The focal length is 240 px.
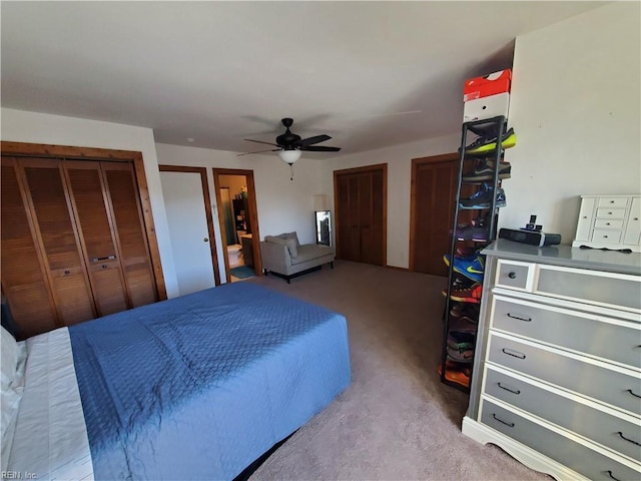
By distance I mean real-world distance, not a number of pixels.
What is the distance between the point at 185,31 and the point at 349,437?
8.22 ft

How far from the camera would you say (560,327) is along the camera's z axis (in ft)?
3.67

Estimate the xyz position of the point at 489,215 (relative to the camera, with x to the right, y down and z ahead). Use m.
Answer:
(1.04, -0.15, 1.50)

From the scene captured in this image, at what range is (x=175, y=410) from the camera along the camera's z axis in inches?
40.8

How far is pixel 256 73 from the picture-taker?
5.71 feet

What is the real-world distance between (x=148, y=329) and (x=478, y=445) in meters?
2.18

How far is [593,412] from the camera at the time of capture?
108cm

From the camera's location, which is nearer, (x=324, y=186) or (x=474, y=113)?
(x=474, y=113)

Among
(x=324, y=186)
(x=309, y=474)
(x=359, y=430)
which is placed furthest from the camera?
(x=324, y=186)

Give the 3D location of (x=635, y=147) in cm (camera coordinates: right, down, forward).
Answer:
(153, -45, 118)

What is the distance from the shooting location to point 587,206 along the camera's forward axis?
1266mm

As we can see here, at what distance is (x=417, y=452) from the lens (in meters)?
1.39

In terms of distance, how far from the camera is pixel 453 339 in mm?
1827

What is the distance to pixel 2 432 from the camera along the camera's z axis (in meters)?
0.88

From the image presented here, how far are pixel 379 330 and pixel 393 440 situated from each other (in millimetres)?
1256

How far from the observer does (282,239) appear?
4391 millimetres

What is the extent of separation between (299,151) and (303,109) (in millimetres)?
447

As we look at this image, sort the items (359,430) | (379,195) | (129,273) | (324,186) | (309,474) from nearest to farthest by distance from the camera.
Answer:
(309,474) < (359,430) < (129,273) < (379,195) < (324,186)

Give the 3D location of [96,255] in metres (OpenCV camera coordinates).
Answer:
(-2.40, 0.16, 2.60)

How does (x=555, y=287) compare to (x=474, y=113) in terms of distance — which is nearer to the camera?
(x=555, y=287)

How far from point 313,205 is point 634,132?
4856mm

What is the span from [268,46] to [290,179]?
3.77 m

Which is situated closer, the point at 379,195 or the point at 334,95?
the point at 334,95
